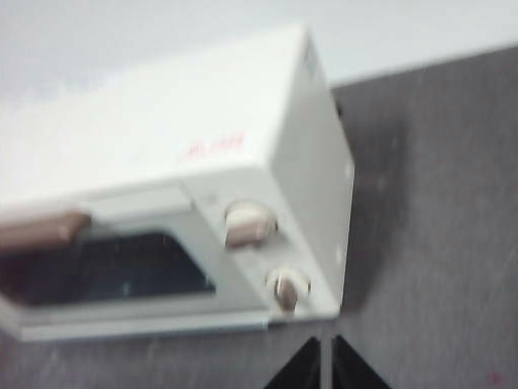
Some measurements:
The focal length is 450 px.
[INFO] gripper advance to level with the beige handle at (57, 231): 0.187 metres
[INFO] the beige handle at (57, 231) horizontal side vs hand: left
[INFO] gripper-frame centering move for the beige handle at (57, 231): left 0.181 metres / down 0.034 metres
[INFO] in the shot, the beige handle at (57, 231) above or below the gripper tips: above
